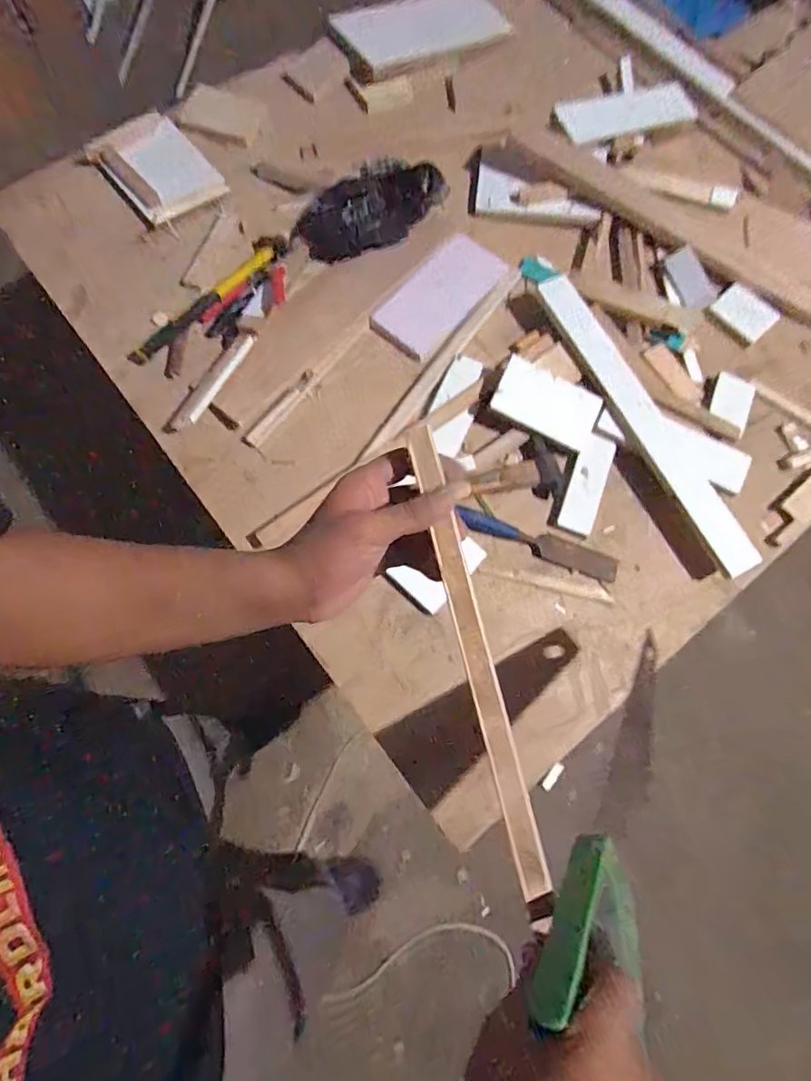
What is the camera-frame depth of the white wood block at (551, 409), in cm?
75.5
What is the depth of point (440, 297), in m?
0.812
